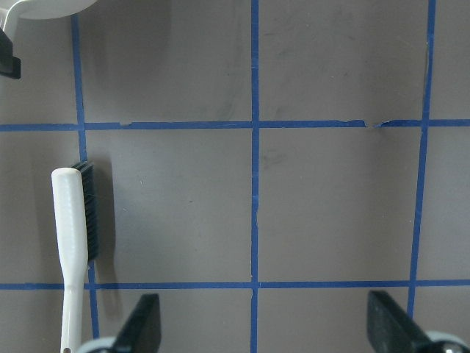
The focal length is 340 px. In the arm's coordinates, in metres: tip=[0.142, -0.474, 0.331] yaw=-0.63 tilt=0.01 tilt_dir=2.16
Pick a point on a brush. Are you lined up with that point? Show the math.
Brush: at (72, 183)
Spot straight below the gripper: (247, 196)
Gap right in the image ≈ -0.223 m
Gap up in the image ≈ 0.028 m
Image right, in the arm's axes = (cos(yaw), sin(yaw)) = (cos(-0.63), sin(-0.63)) = (0.808, -0.589)
Image up, in the arm's axes = (-sin(yaw), cos(yaw)) = (0.589, 0.808)
Move = gap right × image right + gap up × image up = -0.223 × (0.808, -0.589) + 0.028 × (0.589, 0.808) = (-0.164, 0.154) m
Target = tip + move = (0.142, -0.474) + (-0.164, 0.154) = (-0.022, -0.320) m
Distance to move = √((-0.164)² + 0.154²) = 0.225 m
Lined up (within 0.02 m)? 0.225 ≥ 0.02, so no
